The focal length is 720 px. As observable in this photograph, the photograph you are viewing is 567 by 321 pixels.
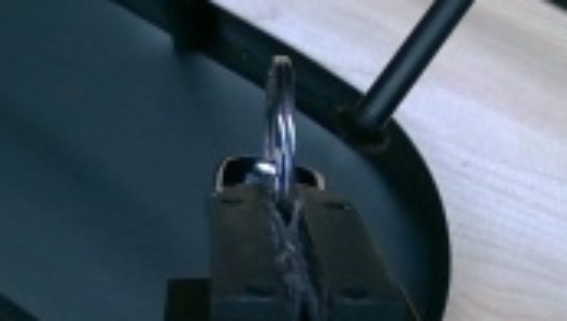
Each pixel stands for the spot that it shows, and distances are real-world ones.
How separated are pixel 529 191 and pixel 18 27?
0.751 ft

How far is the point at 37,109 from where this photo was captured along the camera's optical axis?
11.92 inches

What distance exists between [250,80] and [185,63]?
29 mm

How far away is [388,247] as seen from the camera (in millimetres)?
289

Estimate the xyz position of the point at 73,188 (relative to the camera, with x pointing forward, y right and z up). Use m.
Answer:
(0.294, -0.089, -0.012)

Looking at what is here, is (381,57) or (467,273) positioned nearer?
(467,273)

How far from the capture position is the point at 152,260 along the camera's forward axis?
287 mm

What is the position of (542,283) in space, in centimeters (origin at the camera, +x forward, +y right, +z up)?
(29.0, 10.2, -4.9)

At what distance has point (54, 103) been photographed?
0.995 ft

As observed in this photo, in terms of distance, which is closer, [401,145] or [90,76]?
[401,145]

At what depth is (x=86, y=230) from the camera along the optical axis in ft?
0.950

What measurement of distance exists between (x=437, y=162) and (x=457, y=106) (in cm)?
2.5

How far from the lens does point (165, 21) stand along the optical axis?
1.007ft

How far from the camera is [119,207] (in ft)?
0.958

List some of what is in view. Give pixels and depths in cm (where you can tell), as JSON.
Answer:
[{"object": "metal key ring", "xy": [280, 122]}, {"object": "peg", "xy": [434, 24], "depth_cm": 10.9}]

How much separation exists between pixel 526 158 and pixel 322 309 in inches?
9.55

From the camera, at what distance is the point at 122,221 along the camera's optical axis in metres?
0.291
